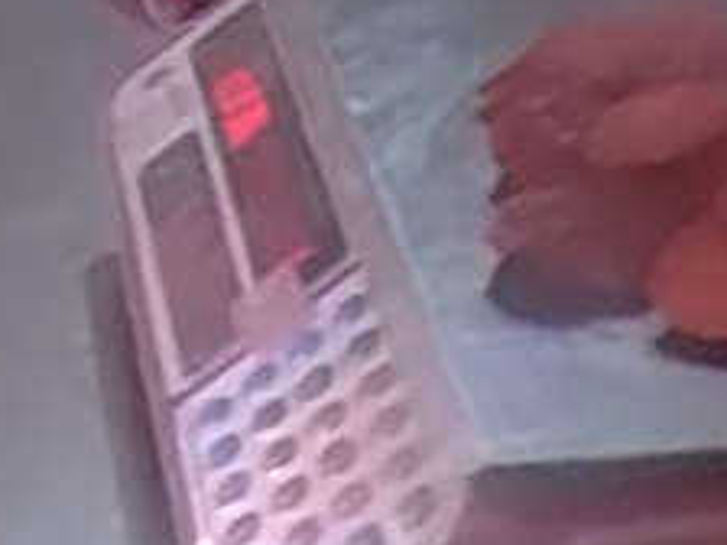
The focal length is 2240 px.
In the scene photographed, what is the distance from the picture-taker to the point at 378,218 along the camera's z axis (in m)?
0.703

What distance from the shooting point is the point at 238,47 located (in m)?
0.844

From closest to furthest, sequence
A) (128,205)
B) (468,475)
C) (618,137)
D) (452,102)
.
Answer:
(468,475) < (618,137) < (452,102) < (128,205)

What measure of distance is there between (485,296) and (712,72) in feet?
0.374

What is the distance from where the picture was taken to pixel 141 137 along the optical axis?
86.9 centimetres

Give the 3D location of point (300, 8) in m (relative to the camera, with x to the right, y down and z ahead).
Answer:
(-0.024, -0.101, 0.854)

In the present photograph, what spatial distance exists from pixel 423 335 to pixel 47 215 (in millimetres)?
291

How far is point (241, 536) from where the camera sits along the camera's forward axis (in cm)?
66.3

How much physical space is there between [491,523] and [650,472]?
0.046 m

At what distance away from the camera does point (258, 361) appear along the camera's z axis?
706mm

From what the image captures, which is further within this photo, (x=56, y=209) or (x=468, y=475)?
(x=56, y=209)

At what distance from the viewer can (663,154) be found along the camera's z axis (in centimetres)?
68.2

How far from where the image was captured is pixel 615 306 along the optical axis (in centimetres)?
64.8

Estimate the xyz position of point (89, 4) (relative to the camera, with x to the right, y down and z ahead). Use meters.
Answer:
(-0.142, -0.139, 1.159)

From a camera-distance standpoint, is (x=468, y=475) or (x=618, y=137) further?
(x=618, y=137)

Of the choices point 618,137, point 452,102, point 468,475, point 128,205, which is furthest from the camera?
point 128,205

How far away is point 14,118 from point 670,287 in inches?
26.05

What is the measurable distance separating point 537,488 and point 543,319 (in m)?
0.064

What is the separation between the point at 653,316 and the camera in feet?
2.121

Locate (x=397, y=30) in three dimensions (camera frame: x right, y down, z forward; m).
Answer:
(0.012, -0.088, 0.812)

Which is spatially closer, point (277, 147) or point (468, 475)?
point (468, 475)

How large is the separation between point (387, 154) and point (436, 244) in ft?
0.184

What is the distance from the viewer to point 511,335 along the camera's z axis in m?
0.647
